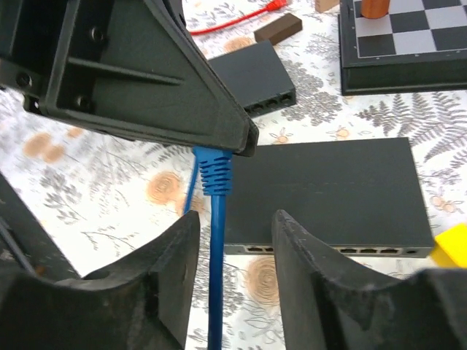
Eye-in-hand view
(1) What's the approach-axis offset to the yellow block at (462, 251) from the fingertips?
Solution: Roughly 0.6 inches.
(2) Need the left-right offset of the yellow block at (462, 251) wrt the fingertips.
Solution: Right: 6.1 inches.
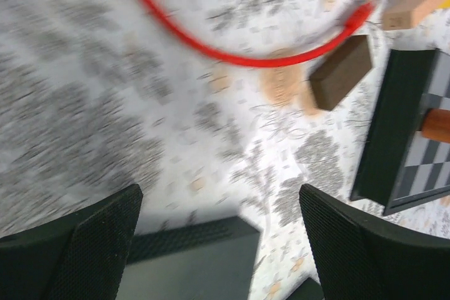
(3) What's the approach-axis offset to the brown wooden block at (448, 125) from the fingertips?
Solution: Roughly 3.6 inches.
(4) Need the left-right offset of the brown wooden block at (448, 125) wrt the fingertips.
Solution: Right: 8.0 inches.
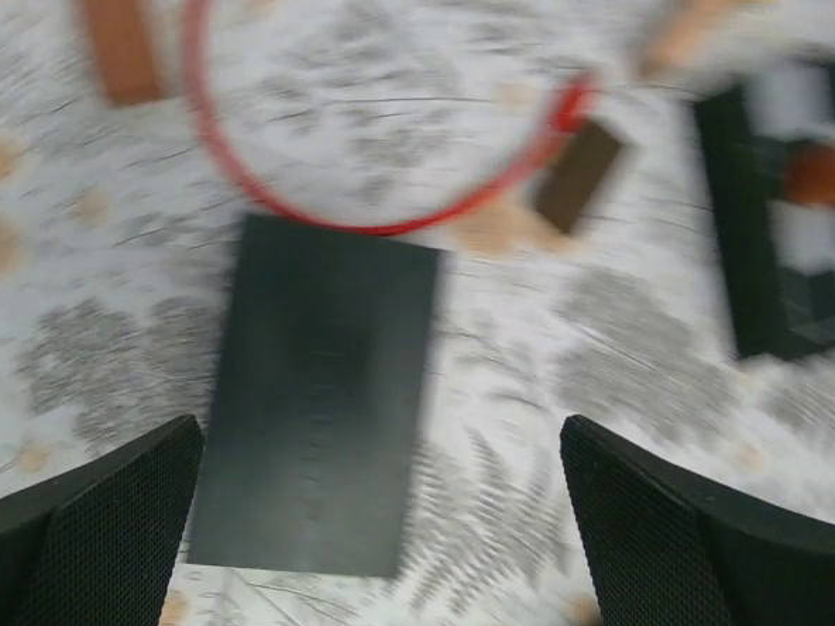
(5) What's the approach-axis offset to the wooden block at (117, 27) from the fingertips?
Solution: Roughly 7.9 inches.
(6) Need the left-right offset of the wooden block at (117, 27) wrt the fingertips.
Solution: Left: 4.8 inches.
